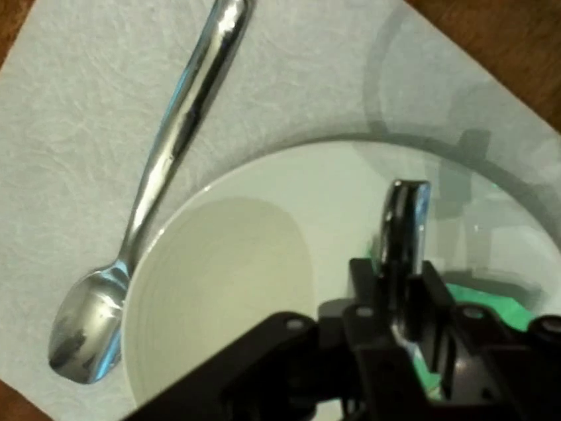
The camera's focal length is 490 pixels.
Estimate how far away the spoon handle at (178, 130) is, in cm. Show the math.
True span ~ 1.5 cm
Opposite edges: (161, 123), (192, 137)
Span in the image = sqrt((192 - 161)**2 + (137 - 123)**2) = 34 px
Distance = focal length * true span / span in the image = 490 * 1.5 / 34 = 21.6 cm
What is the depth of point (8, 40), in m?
0.223
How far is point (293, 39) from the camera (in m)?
0.213
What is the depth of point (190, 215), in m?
0.215
